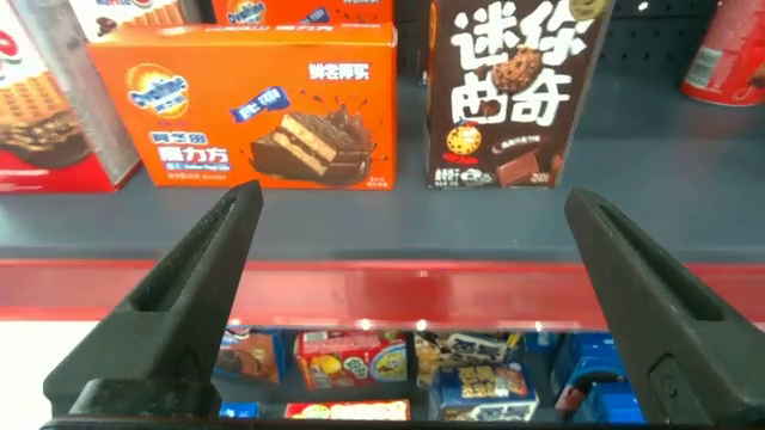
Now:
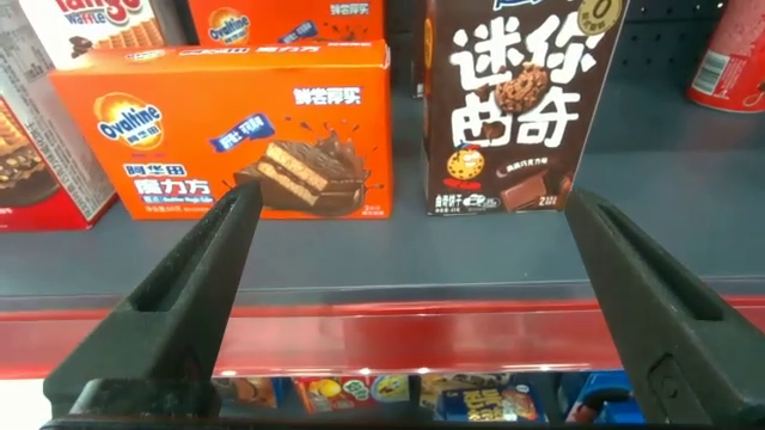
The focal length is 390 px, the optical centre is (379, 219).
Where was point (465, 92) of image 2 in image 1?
[464, 71]
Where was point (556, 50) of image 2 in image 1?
[548, 34]
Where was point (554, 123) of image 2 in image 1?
[545, 103]
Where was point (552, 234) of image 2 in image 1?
[543, 208]
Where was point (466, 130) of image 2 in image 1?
[465, 108]
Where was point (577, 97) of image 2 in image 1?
[568, 79]
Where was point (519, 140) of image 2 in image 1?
[513, 118]
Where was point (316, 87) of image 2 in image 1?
[329, 63]
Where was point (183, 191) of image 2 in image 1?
[203, 159]
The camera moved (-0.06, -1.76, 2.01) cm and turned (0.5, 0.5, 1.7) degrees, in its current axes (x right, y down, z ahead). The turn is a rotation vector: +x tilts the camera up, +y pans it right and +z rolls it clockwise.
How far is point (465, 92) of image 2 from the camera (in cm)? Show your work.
In image 1: (464, 71)
Lens distortion: small
With the camera's turn undone = (464, 71) rotated by (-0.5, -0.5, -1.7) degrees = (456, 73)
Disparity in y = 73 - 92 = -19 px
Pixels from centre = 73 - 219 = -146 px
Depth = (focal length · move down - pixels from centre · move ahead) / disparity = (390 · (-1.76) - (-146) · 2.01) / (-19) = (-686.4 - (-293.46)) / (-19) = -392.94 / (-19) = 20.7 cm
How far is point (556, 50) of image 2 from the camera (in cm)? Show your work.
In image 1: (548, 34)
Lens distortion: small
With the camera's turn undone = (548, 34) rotated by (-0.5, -0.5, -1.7) degrees = (538, 34)
Disparity in x = 538 - 556 = -18 px
Pixels from centre = 538 - 379 = 159 px
Depth = (focal length · move right - pixels from centre · move ahead) / disparity = (390 · (-0.06) - 159 · 2.01) / (-18) = (-23.4 - 319.59) / (-18) = -342.99 / (-18) = 19.1 cm
